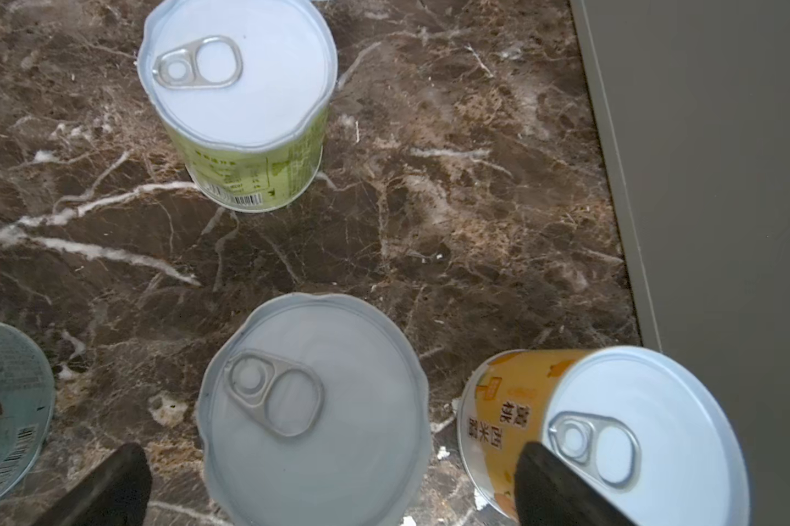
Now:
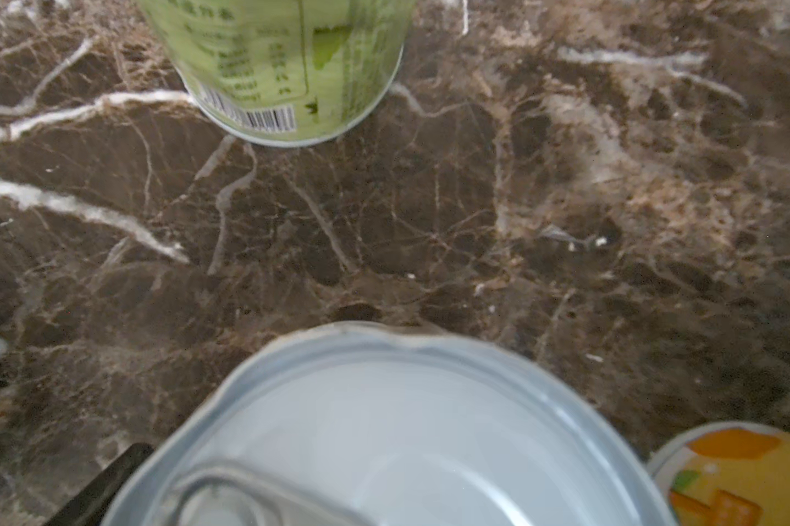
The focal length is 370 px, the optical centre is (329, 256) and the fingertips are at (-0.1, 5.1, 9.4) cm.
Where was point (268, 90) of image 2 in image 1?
[248, 187]
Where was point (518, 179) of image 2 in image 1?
[392, 224]
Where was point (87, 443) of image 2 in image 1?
[142, 400]
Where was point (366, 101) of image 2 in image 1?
[302, 185]
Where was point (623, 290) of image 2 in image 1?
[452, 283]
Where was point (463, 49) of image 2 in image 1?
[357, 151]
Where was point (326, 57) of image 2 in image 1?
[278, 171]
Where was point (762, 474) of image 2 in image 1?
[507, 365]
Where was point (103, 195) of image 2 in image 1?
[142, 247]
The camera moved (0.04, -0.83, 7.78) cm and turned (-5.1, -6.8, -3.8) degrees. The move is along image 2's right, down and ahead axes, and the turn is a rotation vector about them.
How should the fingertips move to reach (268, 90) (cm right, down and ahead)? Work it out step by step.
Match in image 1: (248, 187)
Lens distortion: small
With the camera's turn undone = (248, 187) rotated by (5.1, 6.8, 3.8) degrees = (298, 150)
Parallax in y = 150 - 90 = 60 px
Pixels from centre = 150 - 256 = -106 px
Depth = (focal length × move down - pixels from centre × move ahead) / parallax = (370 × (-0.83) - (-106) × 7.78) / 60 = (-307.1 - (-824.68)) / 60 = 517.58 / 60 = 8.6 cm
Right of the camera ≈ -1.4 cm
Down from the camera ≈ -3.6 cm
Offset = (right, down, depth) - fingertips = (-1.4, -3.6, 8.6) - (-0.1, 5.1, 9.4) = (-1.3, -8.7, -0.8) cm
If I closed now, would that point be between the fingertips? no
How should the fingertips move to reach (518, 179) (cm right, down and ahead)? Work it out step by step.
Match in image 1: (392, 224)
Lens distortion: small
With the camera's turn undone = (392, 224) rotated by (5.1, 6.8, 3.8) degrees = (443, 195)
Parallax in x = 443 - 518 = -75 px
Pixels from centre = 443 - 329 = 114 px
Depth = (focal length × move right - pixels from centre × move ahead) / parallax = (370 × 0.04 - 114 × 7.78) / (-75) = (14.8 - 886.92) / (-75) = -872.12 / (-75) = 11.6 cm
Right of the camera = (x - centre x) × depth / focal length = (518 - 329) × 11.6 / 370 = 5.9 cm
Down from the camera = (y - centre y) × depth / focal length = (179 - 256) × 11.6 / 370 = -2.4 cm
Offset = (right, down, depth) - fingertips = (5.9, -2.4, 11.6) - (-0.1, 5.1, 9.4) = (6.0, -7.5, 2.2) cm
If I closed now, would that point be between the fingertips? no
